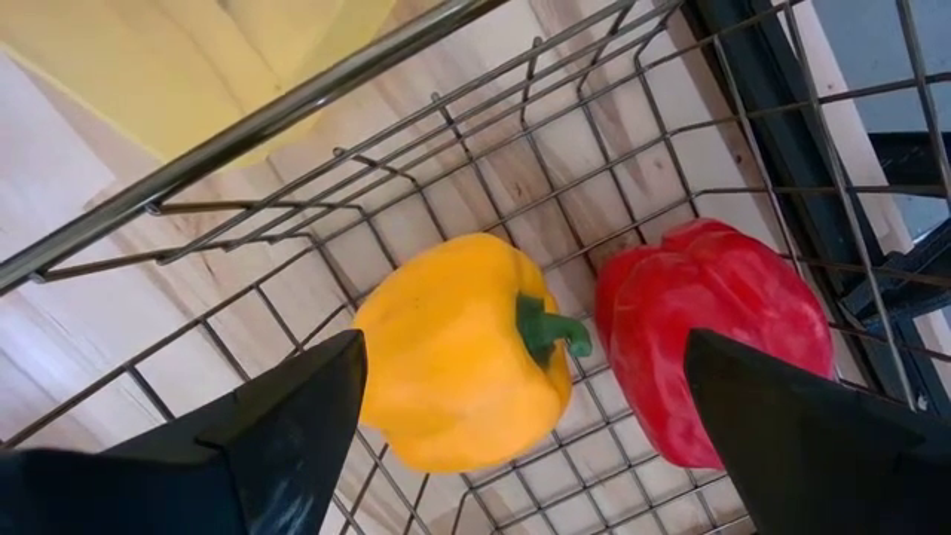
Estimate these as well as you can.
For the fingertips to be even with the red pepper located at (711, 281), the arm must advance 46mm.
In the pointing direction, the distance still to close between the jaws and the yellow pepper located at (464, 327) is 28mm.
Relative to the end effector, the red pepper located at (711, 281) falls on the right.
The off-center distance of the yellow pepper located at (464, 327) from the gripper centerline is 16mm to the left.
